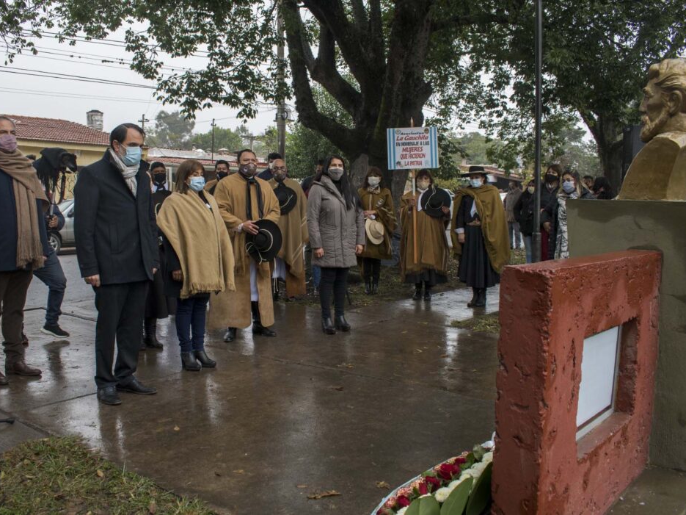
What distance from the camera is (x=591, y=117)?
16670 millimetres

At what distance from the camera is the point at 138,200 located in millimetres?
5087

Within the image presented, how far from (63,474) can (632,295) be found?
301cm

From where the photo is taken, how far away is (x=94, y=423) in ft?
14.9

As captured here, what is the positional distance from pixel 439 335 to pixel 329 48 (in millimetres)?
7670

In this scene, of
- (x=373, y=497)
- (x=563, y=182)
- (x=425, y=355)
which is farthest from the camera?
(x=563, y=182)

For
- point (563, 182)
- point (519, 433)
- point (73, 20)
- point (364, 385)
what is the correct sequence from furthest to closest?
point (73, 20), point (563, 182), point (364, 385), point (519, 433)

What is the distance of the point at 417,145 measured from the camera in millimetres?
9892

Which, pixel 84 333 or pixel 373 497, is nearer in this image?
pixel 373 497

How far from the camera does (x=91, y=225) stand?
4861 millimetres

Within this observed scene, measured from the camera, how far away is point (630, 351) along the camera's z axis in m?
3.34

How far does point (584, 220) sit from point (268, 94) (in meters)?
9.87

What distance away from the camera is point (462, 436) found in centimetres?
440

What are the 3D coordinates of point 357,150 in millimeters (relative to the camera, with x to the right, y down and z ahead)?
(265, -1942, 12701)

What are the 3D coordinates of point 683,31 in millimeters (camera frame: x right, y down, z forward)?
(5125, -3403, 10626)

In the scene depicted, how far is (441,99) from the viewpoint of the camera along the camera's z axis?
58.7 ft

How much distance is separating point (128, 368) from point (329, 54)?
9514mm

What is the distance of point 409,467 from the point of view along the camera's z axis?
12.8ft

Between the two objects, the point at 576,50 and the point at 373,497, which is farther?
the point at 576,50

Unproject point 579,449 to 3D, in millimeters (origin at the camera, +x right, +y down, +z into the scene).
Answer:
(982, 794, 2920)

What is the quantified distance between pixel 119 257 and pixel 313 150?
21182mm

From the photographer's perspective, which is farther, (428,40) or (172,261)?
(428,40)

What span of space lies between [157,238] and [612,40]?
29.2ft
